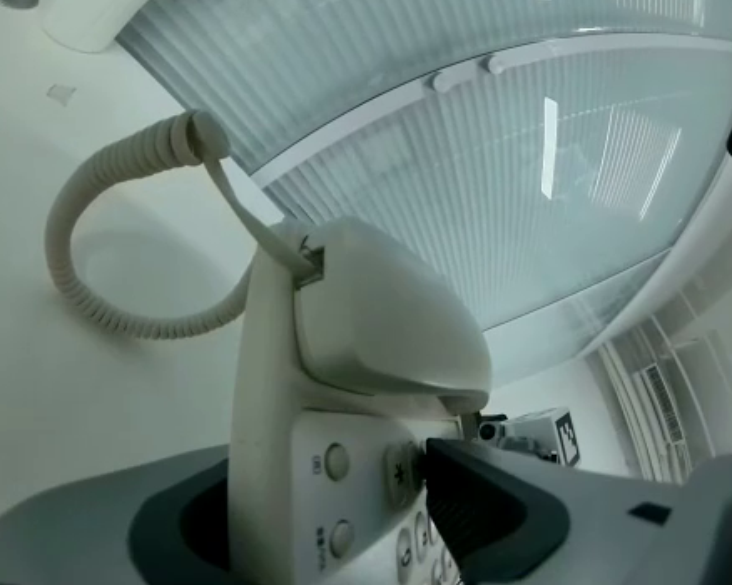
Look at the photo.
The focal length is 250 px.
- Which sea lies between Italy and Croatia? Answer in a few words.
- The Adriatic Sea
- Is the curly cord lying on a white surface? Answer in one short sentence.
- Yes, the curly cord is resting on a white surface.
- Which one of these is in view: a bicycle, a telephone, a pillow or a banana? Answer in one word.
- Telephone
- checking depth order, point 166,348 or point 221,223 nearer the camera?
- point 166,348
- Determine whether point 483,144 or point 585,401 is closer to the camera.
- point 483,144
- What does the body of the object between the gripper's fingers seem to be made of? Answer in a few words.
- Hard, light-coloured plastic
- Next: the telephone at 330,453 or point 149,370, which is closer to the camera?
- the telephone at 330,453
